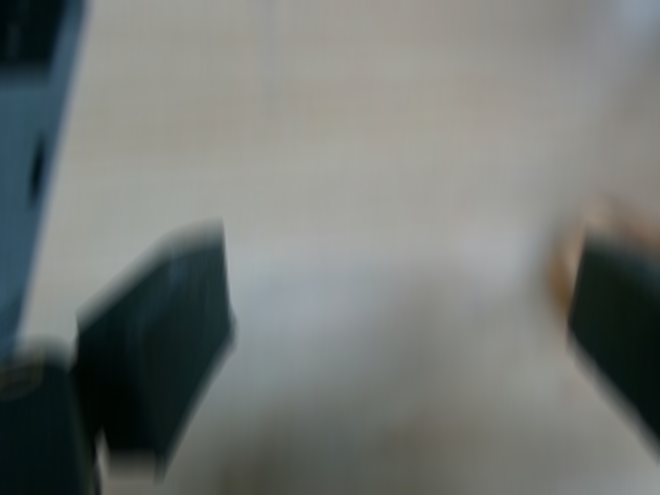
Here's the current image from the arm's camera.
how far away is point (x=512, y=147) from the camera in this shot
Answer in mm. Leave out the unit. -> 184
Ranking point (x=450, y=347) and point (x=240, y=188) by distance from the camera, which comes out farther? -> point (x=240, y=188)
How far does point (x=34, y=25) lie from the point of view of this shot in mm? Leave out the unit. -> 1252
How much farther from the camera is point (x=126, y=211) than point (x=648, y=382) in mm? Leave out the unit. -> 96
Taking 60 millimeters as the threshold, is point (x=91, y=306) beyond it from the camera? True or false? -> true
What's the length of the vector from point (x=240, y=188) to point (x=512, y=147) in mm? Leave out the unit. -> 113
